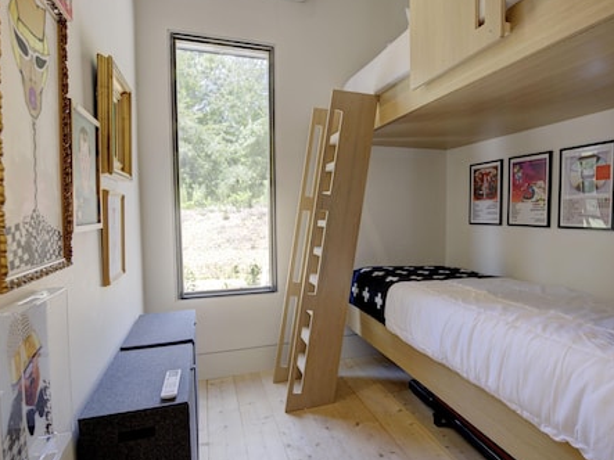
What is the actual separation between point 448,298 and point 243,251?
1.66 m

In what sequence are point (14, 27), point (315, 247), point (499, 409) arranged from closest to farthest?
point (14, 27)
point (499, 409)
point (315, 247)

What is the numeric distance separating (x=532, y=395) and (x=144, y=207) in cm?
255

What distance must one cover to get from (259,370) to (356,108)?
2110 millimetres

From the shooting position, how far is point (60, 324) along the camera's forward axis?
111 centimetres

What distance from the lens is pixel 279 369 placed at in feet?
9.17

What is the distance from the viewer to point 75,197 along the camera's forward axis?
4.02ft

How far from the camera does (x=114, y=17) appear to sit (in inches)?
75.2

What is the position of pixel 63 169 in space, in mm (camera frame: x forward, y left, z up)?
(1100, 692, 172)

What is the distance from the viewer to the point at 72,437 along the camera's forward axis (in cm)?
115

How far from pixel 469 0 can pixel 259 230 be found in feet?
6.88

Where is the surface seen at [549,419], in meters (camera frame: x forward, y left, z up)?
(1.18, -0.81, -0.63)

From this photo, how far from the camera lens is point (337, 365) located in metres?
2.40

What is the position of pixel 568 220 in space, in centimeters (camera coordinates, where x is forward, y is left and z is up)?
(227, -169, 6)

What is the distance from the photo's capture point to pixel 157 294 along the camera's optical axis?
9.07 feet

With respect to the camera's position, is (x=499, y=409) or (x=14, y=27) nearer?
(x=14, y=27)

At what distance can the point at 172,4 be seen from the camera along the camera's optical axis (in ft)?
8.92

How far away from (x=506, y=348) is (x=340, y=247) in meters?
1.15

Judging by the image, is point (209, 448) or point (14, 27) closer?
point (14, 27)

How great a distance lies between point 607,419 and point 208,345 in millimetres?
2495

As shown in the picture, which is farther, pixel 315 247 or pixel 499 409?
pixel 315 247

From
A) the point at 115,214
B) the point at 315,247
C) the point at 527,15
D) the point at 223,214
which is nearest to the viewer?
the point at 527,15

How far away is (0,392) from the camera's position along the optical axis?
2.59ft
